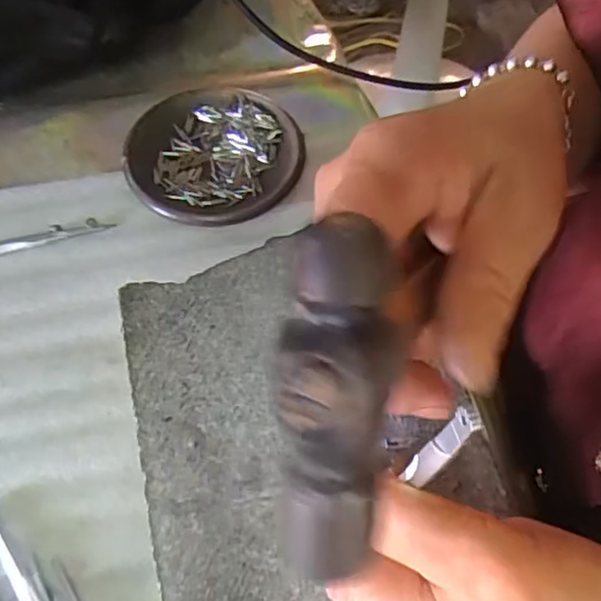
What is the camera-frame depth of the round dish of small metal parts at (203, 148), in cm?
41.0
